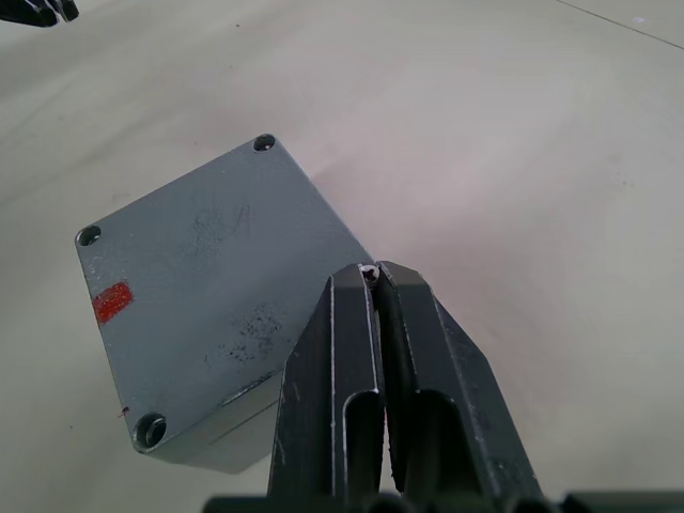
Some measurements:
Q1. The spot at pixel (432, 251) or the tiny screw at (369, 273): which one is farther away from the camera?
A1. the spot at pixel (432, 251)

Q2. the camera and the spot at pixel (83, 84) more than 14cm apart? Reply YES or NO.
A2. YES

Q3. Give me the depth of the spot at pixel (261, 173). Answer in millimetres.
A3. roughly 130mm

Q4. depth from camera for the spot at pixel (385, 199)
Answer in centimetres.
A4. roughly 18.1cm

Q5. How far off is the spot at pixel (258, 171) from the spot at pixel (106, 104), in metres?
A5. roughly 0.190m

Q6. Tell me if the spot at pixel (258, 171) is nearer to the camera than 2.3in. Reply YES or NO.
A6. NO

